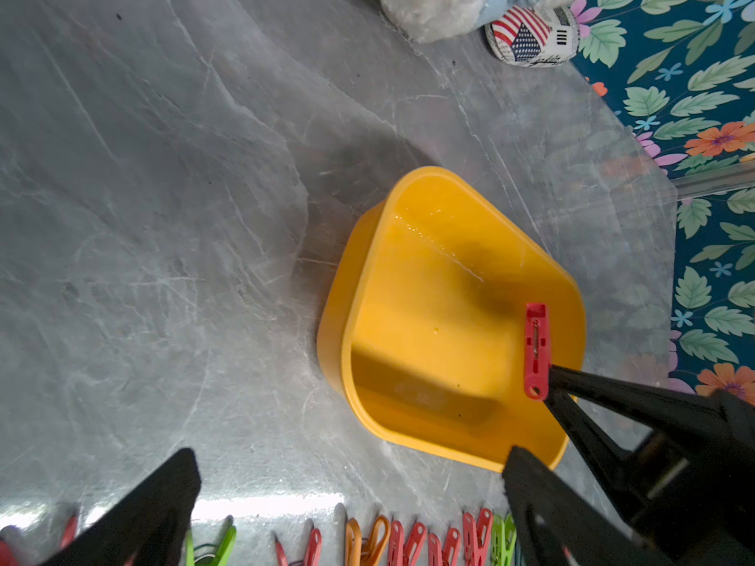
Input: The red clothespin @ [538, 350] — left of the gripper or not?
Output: Nope
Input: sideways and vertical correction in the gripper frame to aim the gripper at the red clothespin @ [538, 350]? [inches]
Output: Right by 4.3 in; down by 1.3 in
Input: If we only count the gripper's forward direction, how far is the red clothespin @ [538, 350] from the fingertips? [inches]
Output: 3.6 in
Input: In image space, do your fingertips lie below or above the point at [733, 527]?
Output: Above
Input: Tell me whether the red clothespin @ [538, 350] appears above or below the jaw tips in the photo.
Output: Above
